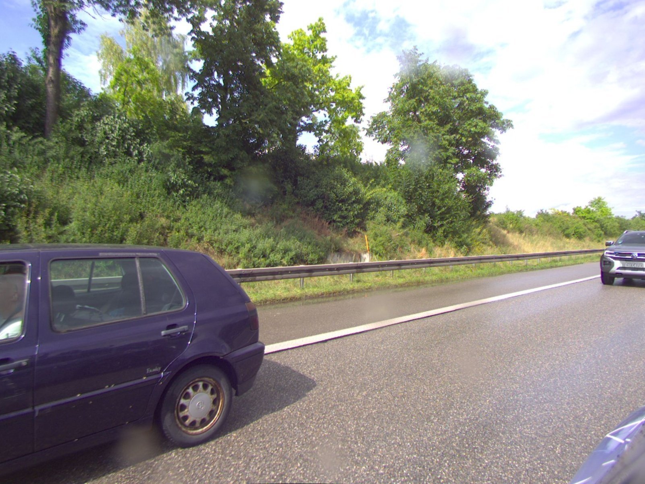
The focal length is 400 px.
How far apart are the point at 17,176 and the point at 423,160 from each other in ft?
72.9

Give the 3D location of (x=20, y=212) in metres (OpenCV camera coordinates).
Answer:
(-7.41, -0.70, 9.37)

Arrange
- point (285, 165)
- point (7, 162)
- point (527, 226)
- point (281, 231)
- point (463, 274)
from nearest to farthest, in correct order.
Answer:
point (7, 162) → point (281, 231) → point (463, 274) → point (285, 165) → point (527, 226)

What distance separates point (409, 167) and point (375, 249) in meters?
6.90

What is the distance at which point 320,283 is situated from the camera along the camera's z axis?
12.4m

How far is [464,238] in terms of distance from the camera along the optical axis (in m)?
23.9

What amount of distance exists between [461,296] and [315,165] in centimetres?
1196

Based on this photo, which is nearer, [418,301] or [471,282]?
[418,301]

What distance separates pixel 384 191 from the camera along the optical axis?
2155cm

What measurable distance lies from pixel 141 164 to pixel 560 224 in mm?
54396

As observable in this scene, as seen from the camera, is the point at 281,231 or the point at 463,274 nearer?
the point at 281,231

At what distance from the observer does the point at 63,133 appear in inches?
483

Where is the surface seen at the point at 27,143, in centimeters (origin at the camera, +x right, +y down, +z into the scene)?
(-885, -284, 1144)

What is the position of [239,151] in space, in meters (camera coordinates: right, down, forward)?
(-3.24, -3.39, 15.35)

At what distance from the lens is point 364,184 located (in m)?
22.6

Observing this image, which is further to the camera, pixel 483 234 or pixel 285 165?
pixel 483 234

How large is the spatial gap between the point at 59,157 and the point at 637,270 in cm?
1815

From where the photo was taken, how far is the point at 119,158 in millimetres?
13094

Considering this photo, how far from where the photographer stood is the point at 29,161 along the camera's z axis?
1088 centimetres

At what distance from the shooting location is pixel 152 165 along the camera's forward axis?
1386 centimetres

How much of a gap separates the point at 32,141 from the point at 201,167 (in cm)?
545

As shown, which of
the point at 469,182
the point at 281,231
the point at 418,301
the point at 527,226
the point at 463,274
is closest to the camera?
the point at 418,301

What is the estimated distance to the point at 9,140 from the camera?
430 inches
